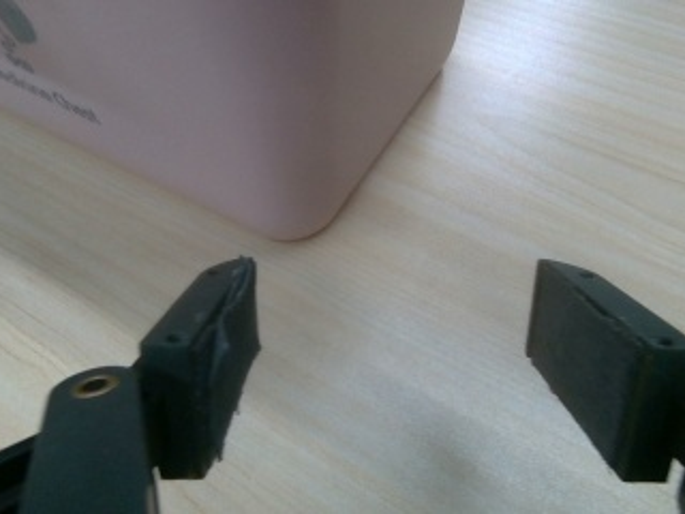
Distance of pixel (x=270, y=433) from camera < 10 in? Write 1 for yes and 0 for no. 1
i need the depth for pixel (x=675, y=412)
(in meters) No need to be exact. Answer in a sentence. Pixel (x=675, y=412) appears at a camera distance of 0.07 m.
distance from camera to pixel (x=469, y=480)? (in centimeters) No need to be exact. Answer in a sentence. Along the camera's viewing axis, pixel (x=469, y=480) is 13 cm out.
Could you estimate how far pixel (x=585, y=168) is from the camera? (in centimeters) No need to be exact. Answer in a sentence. From the lens, pixel (x=585, y=168) is about 19 cm away.
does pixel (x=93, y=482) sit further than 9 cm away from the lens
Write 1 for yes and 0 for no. 0
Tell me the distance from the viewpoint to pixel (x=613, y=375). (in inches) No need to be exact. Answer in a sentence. The estimated depth of pixel (x=613, y=375) from the camera is 3 in.
